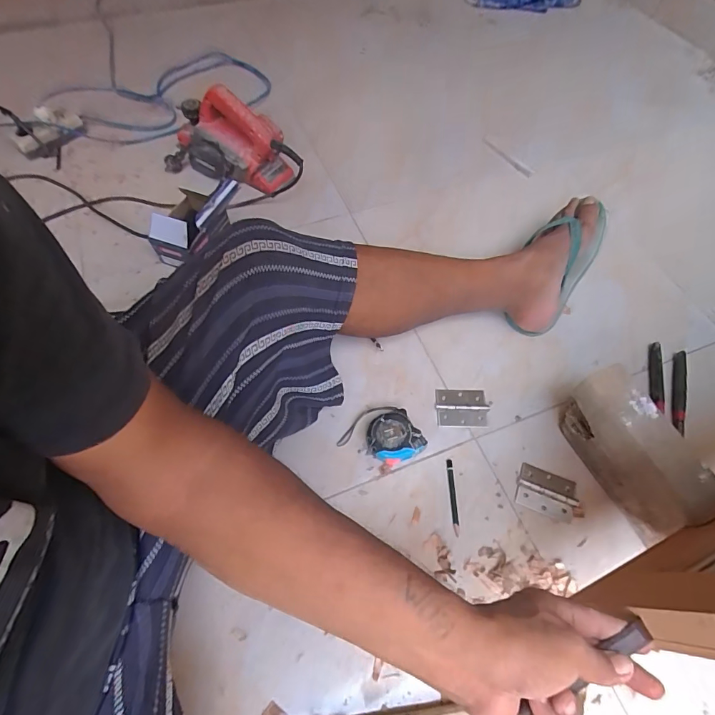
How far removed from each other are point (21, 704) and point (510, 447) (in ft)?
1.832

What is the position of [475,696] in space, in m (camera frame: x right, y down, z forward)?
(0.080, 0.229, 0.285)

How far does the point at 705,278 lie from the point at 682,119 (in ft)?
1.968

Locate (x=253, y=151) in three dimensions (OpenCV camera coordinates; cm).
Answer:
(-20.5, -40.4, 82.9)

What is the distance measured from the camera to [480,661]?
0.931ft

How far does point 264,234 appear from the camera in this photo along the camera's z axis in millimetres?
496

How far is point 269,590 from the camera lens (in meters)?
0.307

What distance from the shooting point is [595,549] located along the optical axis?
541mm

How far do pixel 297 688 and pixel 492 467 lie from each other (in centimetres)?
35.7

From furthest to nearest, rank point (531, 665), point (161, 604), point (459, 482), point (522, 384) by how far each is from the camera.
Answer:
point (522, 384) → point (459, 482) → point (161, 604) → point (531, 665)

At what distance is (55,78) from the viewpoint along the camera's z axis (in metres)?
1.306

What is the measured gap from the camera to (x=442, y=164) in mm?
1387

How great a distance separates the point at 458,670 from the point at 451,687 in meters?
0.015

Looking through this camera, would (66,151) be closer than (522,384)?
No

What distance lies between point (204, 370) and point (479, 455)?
1.292 feet

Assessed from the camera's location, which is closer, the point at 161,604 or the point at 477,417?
the point at 161,604

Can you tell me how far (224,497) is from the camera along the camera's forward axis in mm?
306

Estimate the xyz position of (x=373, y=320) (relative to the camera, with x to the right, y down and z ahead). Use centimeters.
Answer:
(2.3, -5.3, 60.6)

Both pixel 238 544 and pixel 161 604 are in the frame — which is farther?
pixel 161 604

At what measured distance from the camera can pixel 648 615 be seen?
33.5 cm

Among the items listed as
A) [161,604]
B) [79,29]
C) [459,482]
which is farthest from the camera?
[79,29]

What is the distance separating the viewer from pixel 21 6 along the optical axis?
1.257 m

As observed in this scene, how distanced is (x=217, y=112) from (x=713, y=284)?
0.972 m
